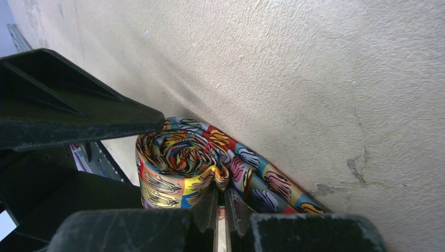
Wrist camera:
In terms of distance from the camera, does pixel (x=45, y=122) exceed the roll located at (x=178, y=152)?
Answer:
Nope.
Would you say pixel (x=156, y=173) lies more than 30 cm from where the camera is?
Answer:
Nope.
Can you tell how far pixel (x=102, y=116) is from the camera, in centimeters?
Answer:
Depth: 11.6 cm.
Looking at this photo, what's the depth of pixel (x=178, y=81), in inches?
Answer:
About 6.2 in from the camera.
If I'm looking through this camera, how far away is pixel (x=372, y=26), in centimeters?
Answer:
That's 7.1 cm.
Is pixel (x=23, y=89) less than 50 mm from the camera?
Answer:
Nope.
